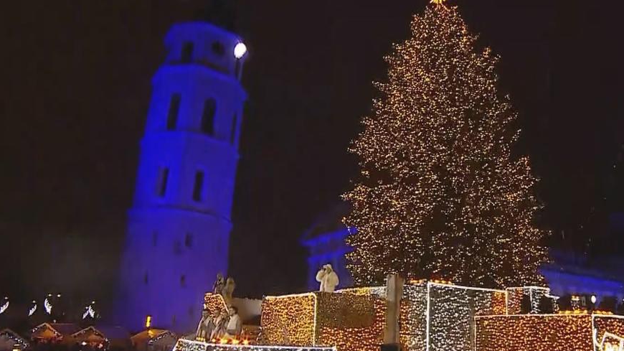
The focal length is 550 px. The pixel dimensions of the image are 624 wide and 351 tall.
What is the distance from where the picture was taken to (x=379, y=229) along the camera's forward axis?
45.3ft

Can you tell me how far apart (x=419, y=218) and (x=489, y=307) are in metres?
3.00

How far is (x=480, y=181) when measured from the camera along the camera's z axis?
13681 millimetres

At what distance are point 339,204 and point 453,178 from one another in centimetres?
3578

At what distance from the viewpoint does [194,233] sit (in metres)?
38.8

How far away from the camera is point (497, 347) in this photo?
10.4 metres

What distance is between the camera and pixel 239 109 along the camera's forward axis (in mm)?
42836

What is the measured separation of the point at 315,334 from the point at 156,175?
31094 millimetres

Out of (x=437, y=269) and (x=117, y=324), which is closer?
(x=437, y=269)

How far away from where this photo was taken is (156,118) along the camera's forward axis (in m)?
40.2

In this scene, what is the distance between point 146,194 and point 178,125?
530cm

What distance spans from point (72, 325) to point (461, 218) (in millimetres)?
23541

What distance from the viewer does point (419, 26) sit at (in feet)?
49.9

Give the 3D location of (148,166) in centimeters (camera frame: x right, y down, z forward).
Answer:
(-1149, -57, 3966)

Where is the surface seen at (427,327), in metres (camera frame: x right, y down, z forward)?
(2.25, 2.96, 10.50)

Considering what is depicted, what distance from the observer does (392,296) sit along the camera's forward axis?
34.7 feet

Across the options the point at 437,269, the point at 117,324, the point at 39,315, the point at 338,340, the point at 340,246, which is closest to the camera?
the point at 338,340

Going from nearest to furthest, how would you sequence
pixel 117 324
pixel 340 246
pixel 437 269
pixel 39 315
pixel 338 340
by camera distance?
pixel 338 340, pixel 437 269, pixel 117 324, pixel 340 246, pixel 39 315

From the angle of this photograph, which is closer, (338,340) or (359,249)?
(338,340)

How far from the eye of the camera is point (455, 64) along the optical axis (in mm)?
14464

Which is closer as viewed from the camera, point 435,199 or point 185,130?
point 435,199

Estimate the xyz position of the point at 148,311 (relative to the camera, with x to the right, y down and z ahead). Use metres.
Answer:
(-10.74, 8.98, 36.68)

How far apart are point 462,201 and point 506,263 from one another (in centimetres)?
186
